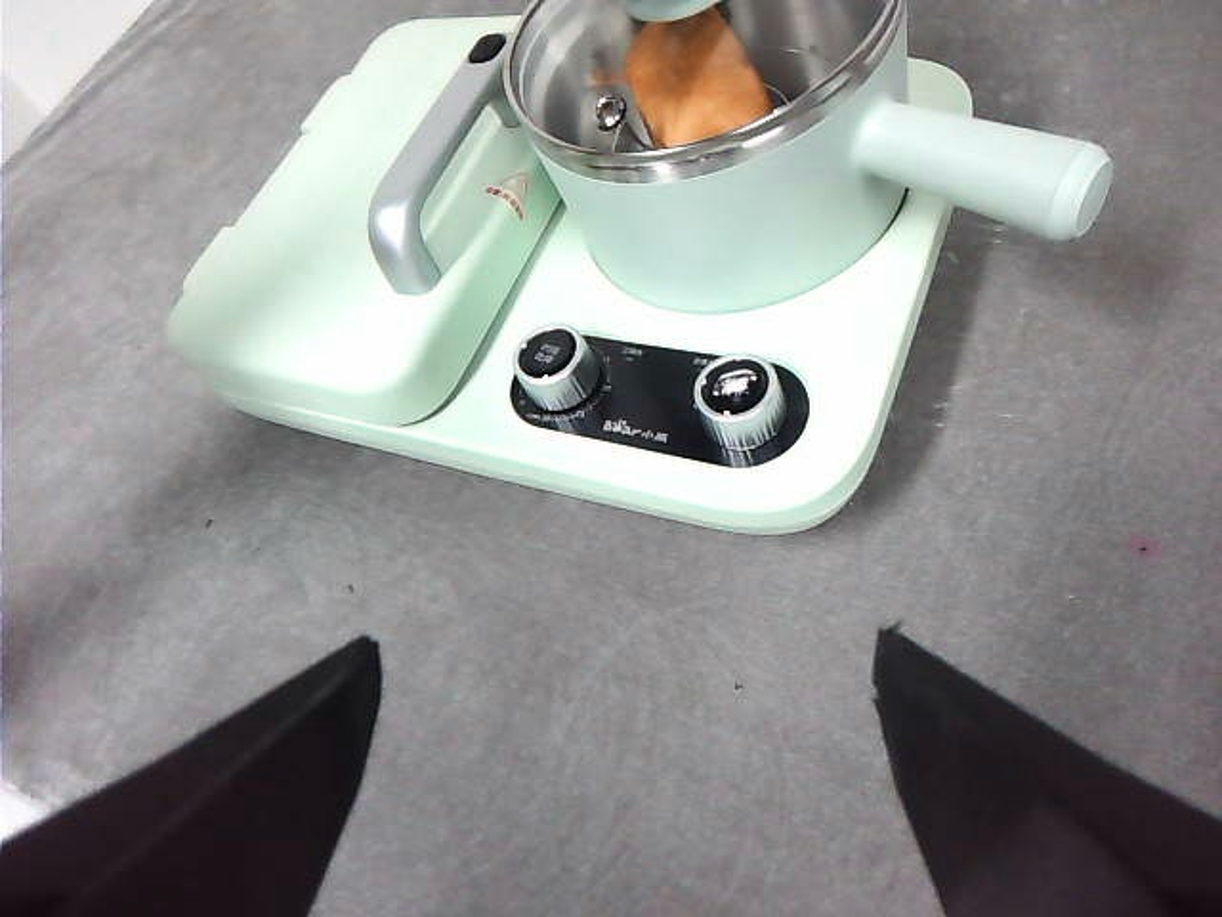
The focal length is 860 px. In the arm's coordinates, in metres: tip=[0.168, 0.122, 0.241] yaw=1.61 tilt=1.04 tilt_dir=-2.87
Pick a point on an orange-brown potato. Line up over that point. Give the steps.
Orange-brown potato: at (697, 86)
Going straight down, the gripper lands at: (857, 907)
Gap right in the image ≈ -0.002 m
Gap up in the image ≈ 0.258 m
Image right, in the arm's axes = (cos(yaw), sin(yaw)) = (cos(1.61), sin(1.61)) = (-0.039, 0.999)
Image up, in the arm's axes = (-sin(yaw), cos(yaw)) = (-0.999, -0.039)
Move = gap right × image right + gap up × image up = -0.002 × (-0.039, 0.999) + 0.258 × (-0.999, -0.039) = (-0.258, -0.012) m
Goal = tip + move = (0.168, 0.122) + (-0.258, -0.012) = (-0.090, 0.110) m
Length of the move = √((-0.258)² + (-0.012)²) = 0.258 m
Lined up before the move (within 0.02 m)? 0.258 ≥ 0.02, so no
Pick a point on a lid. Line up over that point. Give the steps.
Lid: at (812, 48)
Going straight down, the gripper lands at: (857, 907)
Gap right in the image ≈ 0.042 m (measured in the arm's xy plane; from this camera angle, the point appears left of the landing spot)
Gap up in the image ≈ 0.314 m
Image right, in the arm's axes = (cos(yaw), sin(yaw)) = (cos(1.61), sin(1.61)) = (-0.039, 0.999)
Image up, in the arm's axes = (-sin(yaw), cos(yaw)) = (-0.999, -0.039)
Move = gap right × image right + gap up × image up = 0.042 × (-0.039, 0.999) + 0.314 × (-0.999, -0.039) = (-0.315, 0.030) m
Goal = tip + move = (0.168, 0.122) + (-0.315, 0.030) = (-0.147, 0.152) m
Length of the move = √((-0.315)² + 0.030²) = 0.316 m
Lined up before the move (within 0.02 m)? 0.316 ≥ 0.02, so no
